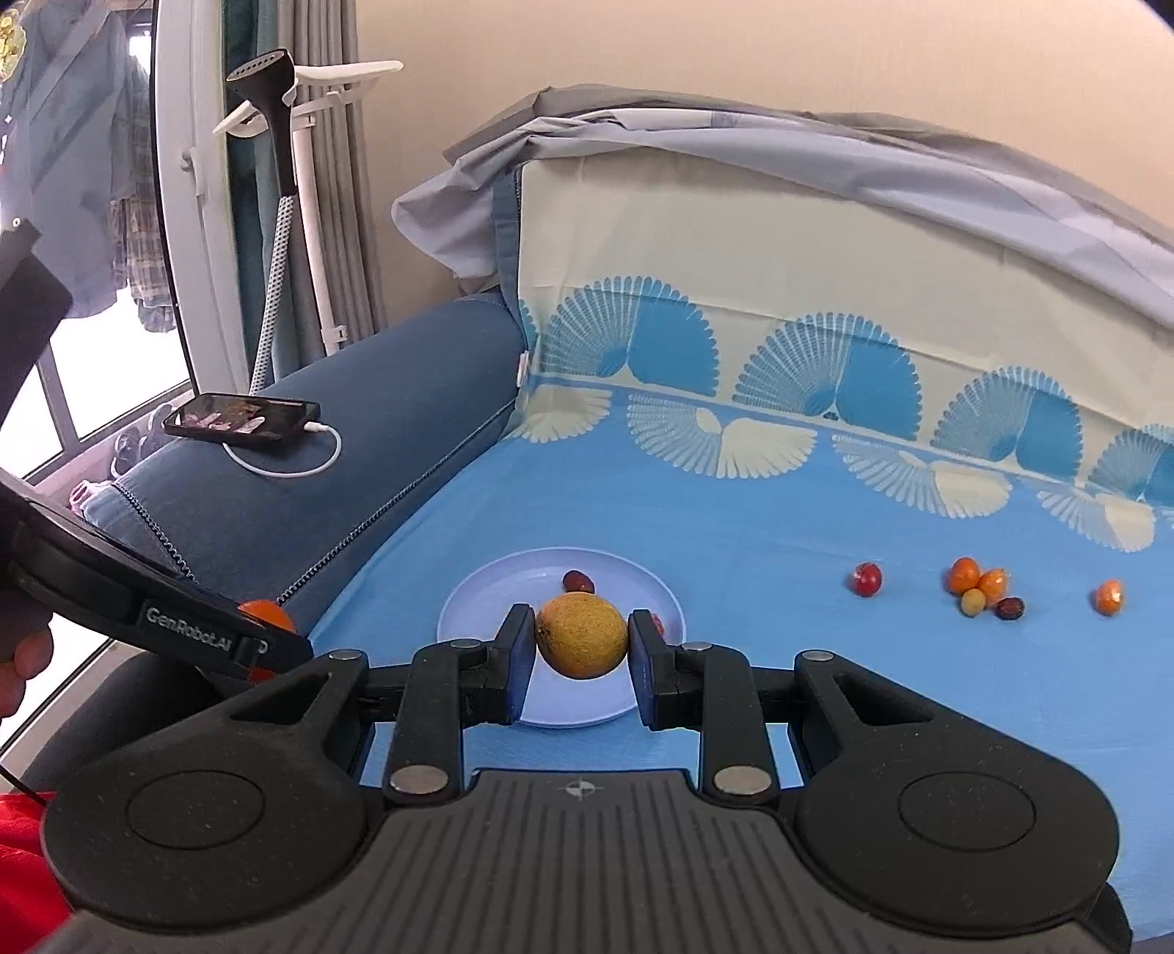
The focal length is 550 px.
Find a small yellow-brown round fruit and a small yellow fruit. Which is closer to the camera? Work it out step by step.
Small yellow-brown round fruit: at (580, 634), depth ≈ 12.7 cm
Small yellow fruit: at (972, 604), depth ≈ 41.9 cm
Compare the depths: 12.7 < 41.9
Closer to the camera: small yellow-brown round fruit
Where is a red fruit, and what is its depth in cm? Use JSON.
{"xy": [866, 577], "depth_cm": 45.7}
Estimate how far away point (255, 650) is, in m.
0.143
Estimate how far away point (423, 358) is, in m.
0.631
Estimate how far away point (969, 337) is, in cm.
59.3
